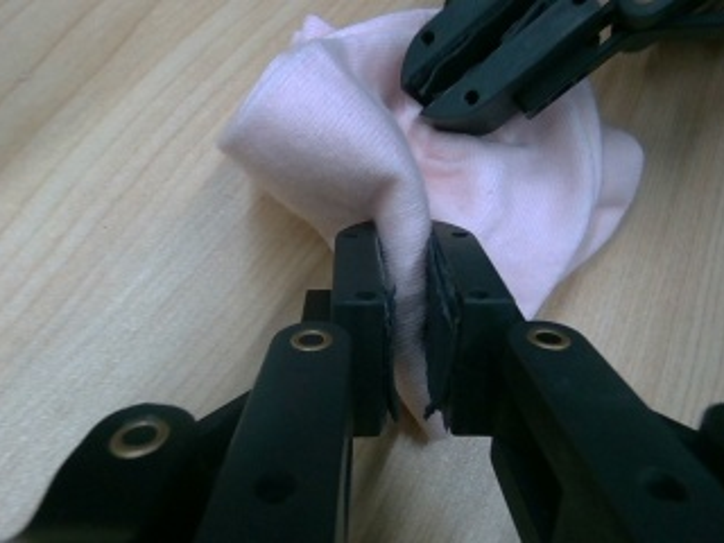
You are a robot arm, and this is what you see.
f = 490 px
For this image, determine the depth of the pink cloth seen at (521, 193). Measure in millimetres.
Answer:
107 mm
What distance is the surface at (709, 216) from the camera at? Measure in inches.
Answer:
5.6 in
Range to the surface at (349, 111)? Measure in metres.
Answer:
0.086 m
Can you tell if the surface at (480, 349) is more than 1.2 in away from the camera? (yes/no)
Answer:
yes
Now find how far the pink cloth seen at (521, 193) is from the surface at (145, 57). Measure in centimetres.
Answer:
11.1 cm
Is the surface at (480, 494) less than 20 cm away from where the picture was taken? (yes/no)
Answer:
yes
